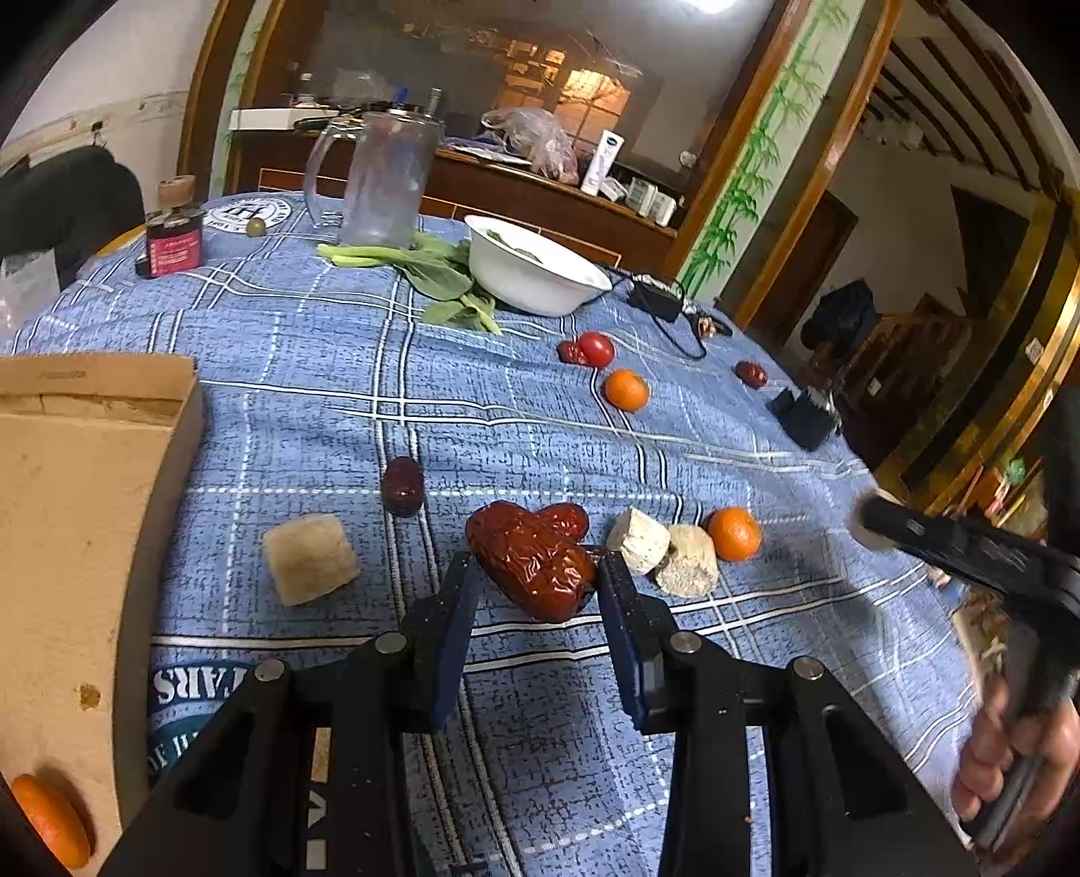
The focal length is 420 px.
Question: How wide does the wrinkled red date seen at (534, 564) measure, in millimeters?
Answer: 25 mm

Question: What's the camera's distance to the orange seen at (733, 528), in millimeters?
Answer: 217 mm

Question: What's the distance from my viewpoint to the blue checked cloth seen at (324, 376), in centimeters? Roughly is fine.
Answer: 22 cm

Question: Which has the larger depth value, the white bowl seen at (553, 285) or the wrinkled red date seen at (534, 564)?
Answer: the white bowl

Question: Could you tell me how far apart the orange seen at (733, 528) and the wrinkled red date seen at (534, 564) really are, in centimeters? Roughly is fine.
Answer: 15 cm

